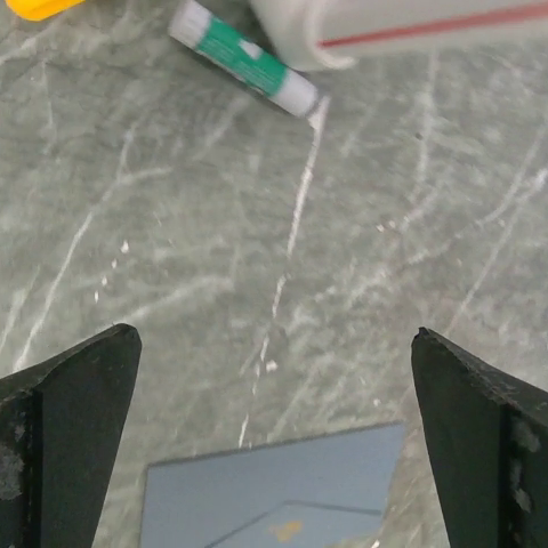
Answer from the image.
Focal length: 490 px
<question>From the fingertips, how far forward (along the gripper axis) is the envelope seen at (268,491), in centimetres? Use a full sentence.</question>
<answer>Along the tool axis, the envelope seen at (268,491) sits beyond the tool tip by 2.7 centimetres.</answer>
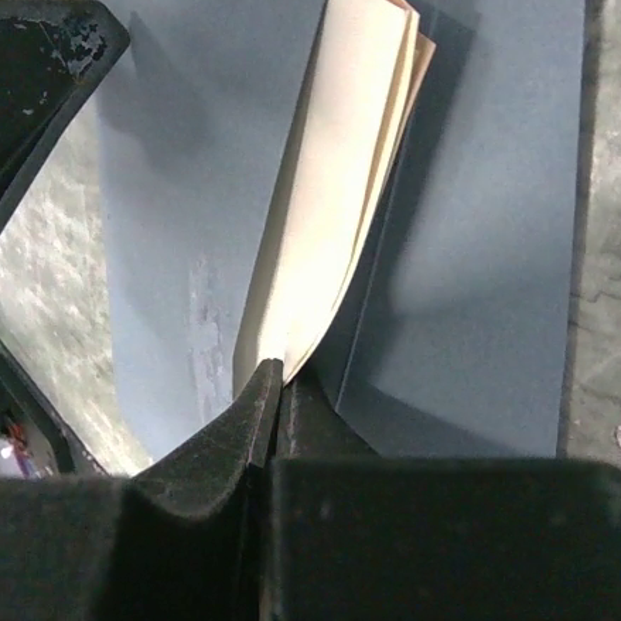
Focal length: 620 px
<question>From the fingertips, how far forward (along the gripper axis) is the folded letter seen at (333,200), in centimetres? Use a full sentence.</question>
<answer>Along the tool axis, the folded letter seen at (333,200) sits beyond the tool tip by 1.0 centimetres.</answer>
